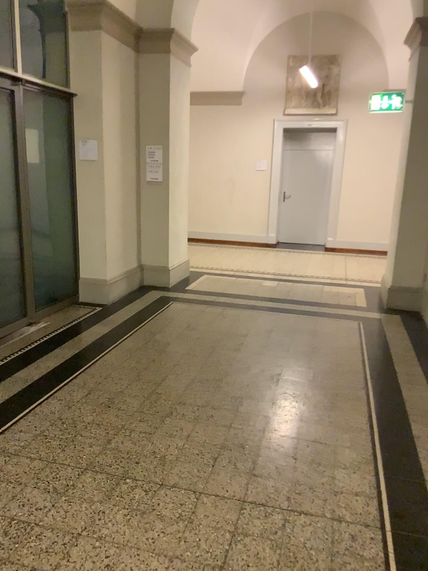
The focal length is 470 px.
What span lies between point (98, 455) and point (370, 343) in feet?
8.70

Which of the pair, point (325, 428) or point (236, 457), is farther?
point (325, 428)

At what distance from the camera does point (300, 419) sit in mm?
2906

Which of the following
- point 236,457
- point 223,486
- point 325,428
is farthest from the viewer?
point 325,428

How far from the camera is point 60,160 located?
482 centimetres

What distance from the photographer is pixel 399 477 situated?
2.39 metres

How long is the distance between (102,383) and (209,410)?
32.1 inches

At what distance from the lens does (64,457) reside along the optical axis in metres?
2.44

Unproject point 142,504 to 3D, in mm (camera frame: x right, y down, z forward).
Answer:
(-316, 1009, 2127)

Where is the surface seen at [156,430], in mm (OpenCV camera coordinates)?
(-328, 870, 2727)

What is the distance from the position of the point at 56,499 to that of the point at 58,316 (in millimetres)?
2726

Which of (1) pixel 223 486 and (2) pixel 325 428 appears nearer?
(1) pixel 223 486

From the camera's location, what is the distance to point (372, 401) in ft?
10.3

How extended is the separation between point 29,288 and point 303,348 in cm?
259

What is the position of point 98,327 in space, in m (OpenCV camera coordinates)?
(-1.06, 0.45, 4.38)

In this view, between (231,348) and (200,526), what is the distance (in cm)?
207

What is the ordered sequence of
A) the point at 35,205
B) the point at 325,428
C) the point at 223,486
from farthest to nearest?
the point at 35,205, the point at 325,428, the point at 223,486

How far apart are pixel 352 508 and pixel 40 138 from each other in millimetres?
3988

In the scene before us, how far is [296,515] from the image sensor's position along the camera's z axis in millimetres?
2088

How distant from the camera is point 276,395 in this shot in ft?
10.5

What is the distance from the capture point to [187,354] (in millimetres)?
3854

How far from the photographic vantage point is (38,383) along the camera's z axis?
3252 mm
